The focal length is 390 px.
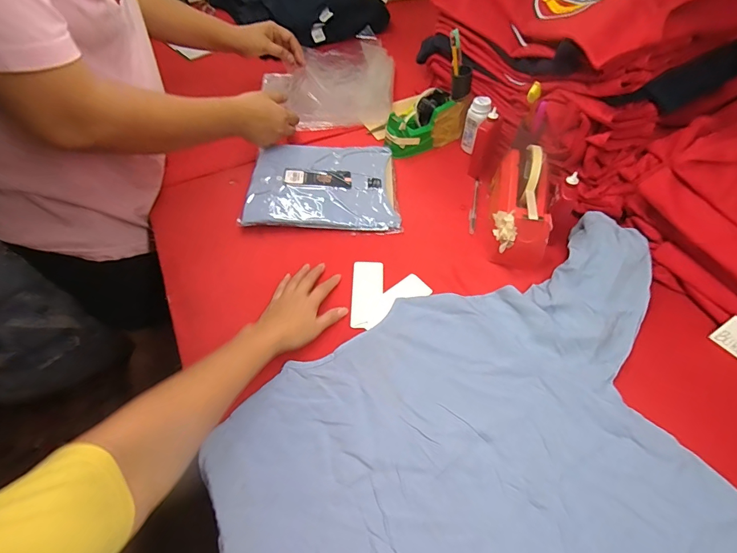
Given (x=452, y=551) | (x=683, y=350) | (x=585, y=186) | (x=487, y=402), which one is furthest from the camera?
(x=585, y=186)

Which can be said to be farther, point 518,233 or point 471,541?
point 518,233

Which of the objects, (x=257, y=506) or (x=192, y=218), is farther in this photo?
(x=192, y=218)

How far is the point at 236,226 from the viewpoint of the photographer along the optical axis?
65.4cm

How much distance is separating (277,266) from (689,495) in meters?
0.606

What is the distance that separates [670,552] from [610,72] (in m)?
0.598

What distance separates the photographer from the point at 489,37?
0.789 meters

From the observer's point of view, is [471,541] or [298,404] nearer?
[471,541]

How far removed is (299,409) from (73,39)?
0.518m

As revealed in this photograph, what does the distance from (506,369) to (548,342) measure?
0.075 m

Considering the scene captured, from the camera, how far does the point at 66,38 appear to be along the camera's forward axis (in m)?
0.458

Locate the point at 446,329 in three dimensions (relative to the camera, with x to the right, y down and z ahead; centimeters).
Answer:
(10.8, 7.4, 53.9)

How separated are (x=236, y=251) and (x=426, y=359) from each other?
1.167 feet

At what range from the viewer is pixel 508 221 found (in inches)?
22.34

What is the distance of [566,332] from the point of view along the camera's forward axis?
1.745ft

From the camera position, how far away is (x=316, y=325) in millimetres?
528

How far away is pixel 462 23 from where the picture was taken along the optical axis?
82.6 cm

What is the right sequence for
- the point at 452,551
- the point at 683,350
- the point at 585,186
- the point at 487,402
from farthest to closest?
the point at 585,186 → the point at 683,350 → the point at 487,402 → the point at 452,551

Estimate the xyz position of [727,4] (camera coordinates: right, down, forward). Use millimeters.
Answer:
(488, -369, 550)

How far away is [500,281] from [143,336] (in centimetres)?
79.9

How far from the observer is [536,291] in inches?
22.54

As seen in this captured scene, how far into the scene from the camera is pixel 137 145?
59.4cm

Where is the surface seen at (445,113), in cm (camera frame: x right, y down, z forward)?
(14.9, -31.5, 76.9)
